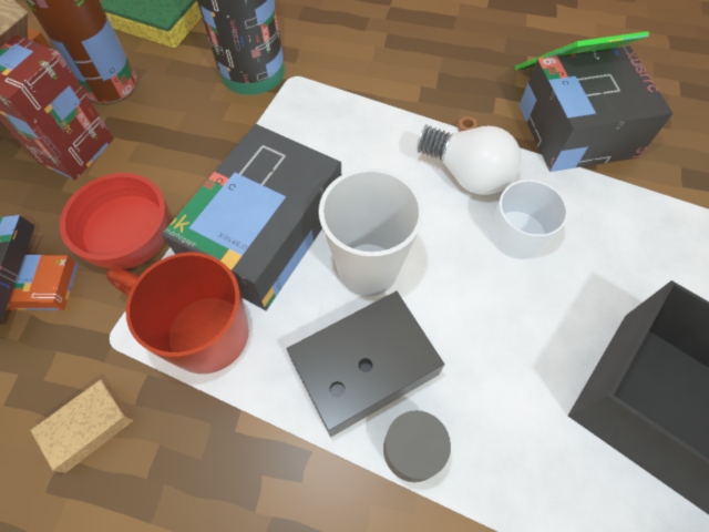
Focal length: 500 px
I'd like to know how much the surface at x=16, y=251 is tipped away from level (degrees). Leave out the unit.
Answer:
78
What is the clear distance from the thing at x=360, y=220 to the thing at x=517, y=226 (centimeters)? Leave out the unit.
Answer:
8
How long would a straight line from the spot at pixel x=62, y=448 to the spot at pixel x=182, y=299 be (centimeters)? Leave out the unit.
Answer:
13
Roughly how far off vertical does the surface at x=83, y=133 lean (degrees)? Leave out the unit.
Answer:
0
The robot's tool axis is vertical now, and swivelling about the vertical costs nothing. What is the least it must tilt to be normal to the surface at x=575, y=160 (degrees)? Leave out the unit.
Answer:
90
